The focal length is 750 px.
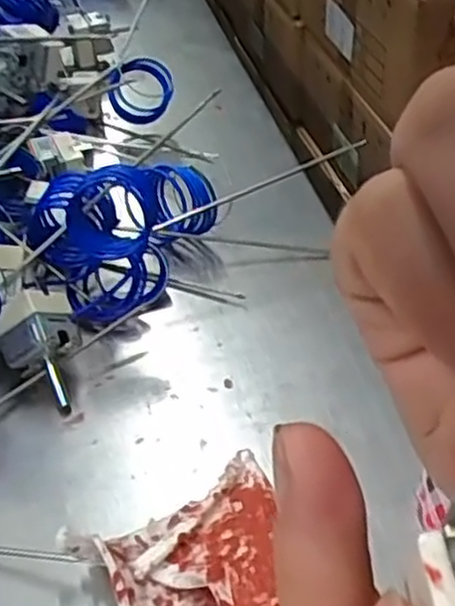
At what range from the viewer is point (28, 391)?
0.381 meters

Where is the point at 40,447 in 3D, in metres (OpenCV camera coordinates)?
(-0.087, 0.067, 0.354)

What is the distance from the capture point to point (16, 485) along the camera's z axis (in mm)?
336

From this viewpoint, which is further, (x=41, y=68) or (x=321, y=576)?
(x=41, y=68)

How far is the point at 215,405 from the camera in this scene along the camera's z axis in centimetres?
36.9

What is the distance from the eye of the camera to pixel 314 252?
1.483 ft

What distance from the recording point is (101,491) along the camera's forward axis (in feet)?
1.098

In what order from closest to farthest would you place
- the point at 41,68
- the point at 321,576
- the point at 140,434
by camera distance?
the point at 321,576 < the point at 140,434 < the point at 41,68

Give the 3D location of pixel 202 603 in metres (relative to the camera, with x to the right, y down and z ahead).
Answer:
(-0.010, 0.117, 0.295)

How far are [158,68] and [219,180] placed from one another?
3.69 inches

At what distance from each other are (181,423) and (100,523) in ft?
0.199

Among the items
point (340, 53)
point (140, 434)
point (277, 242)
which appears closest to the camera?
point (140, 434)

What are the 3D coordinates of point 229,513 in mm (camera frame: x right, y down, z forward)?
(1, 86, 309)

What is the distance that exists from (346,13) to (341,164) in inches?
8.74

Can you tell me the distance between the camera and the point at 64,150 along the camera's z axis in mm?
481

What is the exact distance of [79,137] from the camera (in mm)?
503

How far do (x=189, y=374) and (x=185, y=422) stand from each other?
30 millimetres

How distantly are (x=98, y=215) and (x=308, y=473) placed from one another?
31.1 centimetres

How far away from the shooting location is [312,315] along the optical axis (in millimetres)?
418

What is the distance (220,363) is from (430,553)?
30.0 centimetres

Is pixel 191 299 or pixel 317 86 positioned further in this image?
pixel 317 86

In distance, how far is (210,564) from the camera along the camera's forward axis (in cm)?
28.8
